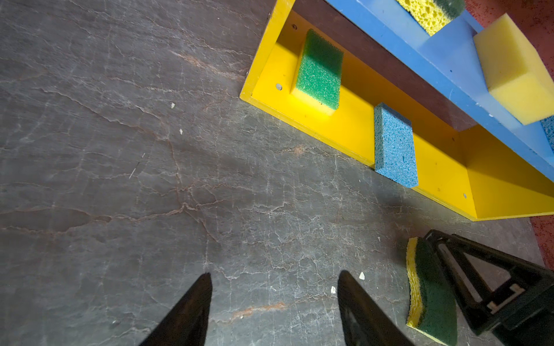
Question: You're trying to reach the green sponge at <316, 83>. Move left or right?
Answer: right

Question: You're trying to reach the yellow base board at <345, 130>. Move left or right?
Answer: right

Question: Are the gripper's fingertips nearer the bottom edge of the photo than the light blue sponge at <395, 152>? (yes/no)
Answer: Yes.

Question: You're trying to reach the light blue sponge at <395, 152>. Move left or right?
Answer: right

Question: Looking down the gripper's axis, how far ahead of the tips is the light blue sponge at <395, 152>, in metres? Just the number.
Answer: 0.22

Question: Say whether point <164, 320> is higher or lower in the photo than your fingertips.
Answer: Lower.

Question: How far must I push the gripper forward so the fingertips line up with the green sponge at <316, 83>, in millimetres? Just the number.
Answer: 226

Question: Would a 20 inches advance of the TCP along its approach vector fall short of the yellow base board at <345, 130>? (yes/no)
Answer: No.

